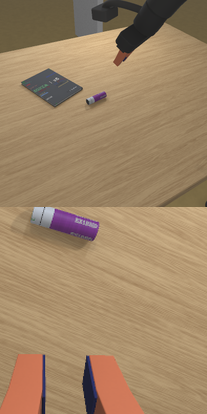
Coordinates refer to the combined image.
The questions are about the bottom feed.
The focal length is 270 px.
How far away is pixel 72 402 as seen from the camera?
0.314 metres

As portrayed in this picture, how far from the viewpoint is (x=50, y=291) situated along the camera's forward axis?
0.290 meters

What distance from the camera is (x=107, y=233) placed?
0.302m

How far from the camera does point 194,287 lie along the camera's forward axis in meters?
0.339

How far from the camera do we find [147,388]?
0.338 m

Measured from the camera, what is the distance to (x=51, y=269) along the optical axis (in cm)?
28.8

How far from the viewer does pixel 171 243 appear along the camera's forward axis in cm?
32.5
